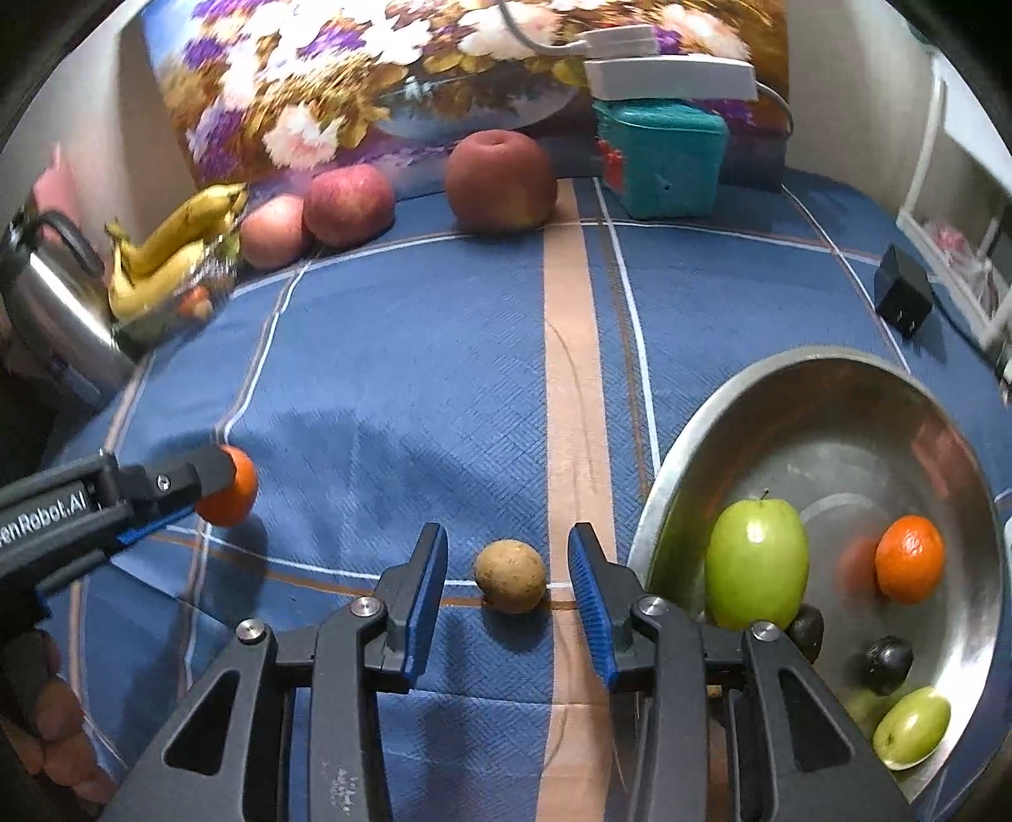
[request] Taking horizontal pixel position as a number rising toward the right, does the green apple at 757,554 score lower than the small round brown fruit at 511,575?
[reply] no
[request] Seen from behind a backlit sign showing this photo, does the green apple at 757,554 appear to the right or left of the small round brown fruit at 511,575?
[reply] left
